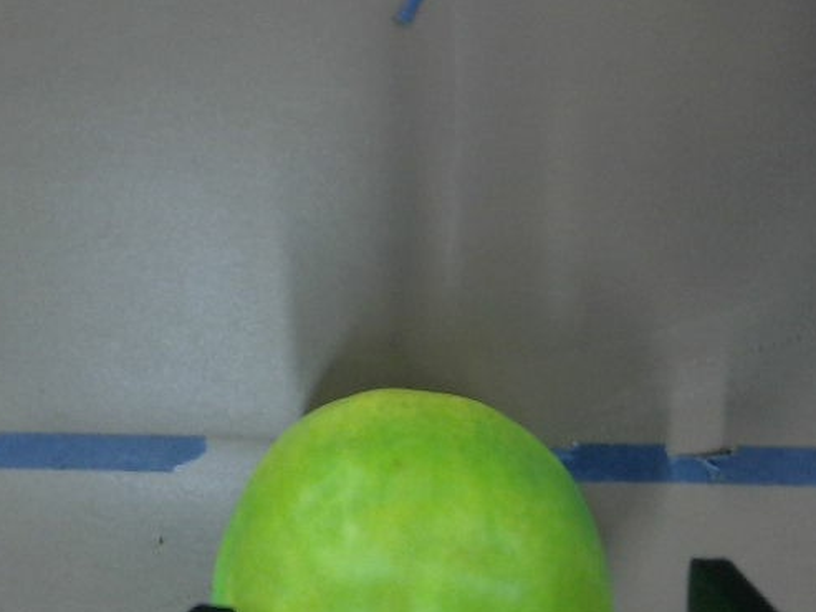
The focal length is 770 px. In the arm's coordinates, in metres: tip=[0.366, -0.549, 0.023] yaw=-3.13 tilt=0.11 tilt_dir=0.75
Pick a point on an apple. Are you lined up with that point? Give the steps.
Apple: pixel (414, 553)
Spot straight below the gripper: (450, 518)
Gap right in the picture ≈ -0.006 m
Gap up in the picture ≈ 0.024 m (as if seen from straight overhead; perspective puts the point's pixel below the landing spot)
Picture right, in the arm's axes = (cos(yaw), sin(yaw)) = (cos(-3.13), sin(-3.13)) = (-1.000, -0.012)
Picture up, in the arm's axes = (-sin(yaw), cos(yaw)) = (0.012, -1.000)
Move = gap right · picture right + gap up · picture up = -0.006 · (-1.000, -0.012) + 0.024 · (0.012, -1.000) = (0.006, -0.024) m
Target = tip + move = (0.366, -0.549) + (0.006, -0.024) = (0.372, -0.573) m
Distance to move = √(0.006² + (-0.024)²) = 0.025 m
Lined up (within 0.02 m)? 0.025 ≥ 0.02, so no
